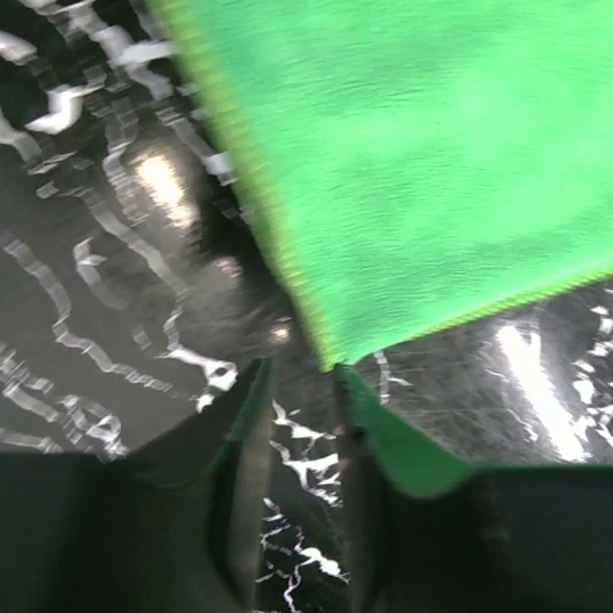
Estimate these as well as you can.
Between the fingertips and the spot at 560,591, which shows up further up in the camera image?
The fingertips
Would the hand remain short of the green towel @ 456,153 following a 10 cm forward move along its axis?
No
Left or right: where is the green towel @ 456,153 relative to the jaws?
Right
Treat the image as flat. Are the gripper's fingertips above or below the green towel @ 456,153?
Below
